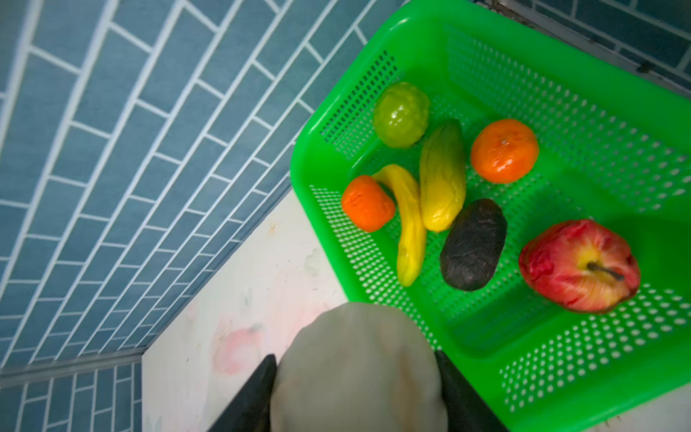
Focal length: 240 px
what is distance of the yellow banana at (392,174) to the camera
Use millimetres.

Estimated at 321 millimetres.

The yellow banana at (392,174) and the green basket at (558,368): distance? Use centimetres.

That's roughly 23.6 centimetres.

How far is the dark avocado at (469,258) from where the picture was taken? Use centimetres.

23.2 centimetres or so.

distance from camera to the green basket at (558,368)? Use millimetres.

Approximately 181 millimetres.

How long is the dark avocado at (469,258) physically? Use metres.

My estimate is 0.090 metres.

